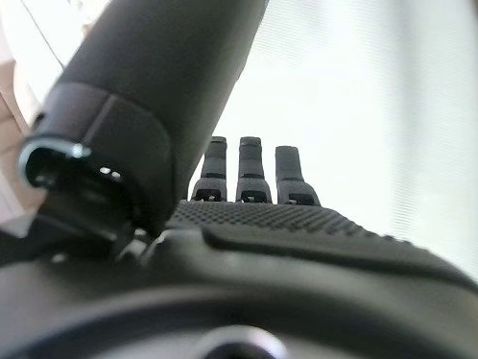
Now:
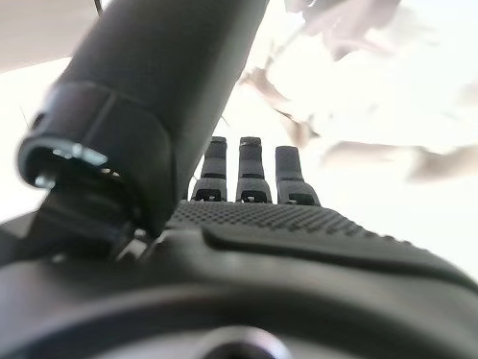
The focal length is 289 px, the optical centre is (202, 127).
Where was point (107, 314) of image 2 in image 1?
on the gripper
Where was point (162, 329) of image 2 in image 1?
on the gripper
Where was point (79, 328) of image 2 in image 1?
on the gripper
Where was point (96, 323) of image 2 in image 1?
on the gripper
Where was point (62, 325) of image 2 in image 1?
on the gripper
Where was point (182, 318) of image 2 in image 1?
on the gripper
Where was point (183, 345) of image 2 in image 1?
on the gripper
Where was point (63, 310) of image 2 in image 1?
on the gripper
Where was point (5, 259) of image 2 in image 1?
on the gripper
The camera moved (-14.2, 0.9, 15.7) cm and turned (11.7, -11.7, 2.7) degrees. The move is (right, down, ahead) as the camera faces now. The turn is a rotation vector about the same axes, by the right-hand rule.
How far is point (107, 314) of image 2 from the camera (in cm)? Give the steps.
In image 1: it moves with the camera, so can't triangulate
Depth ≈ 4.5 cm
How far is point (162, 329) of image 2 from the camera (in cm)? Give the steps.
In image 1: it moves with the camera, so can't triangulate
Depth ≈ 4.4 cm
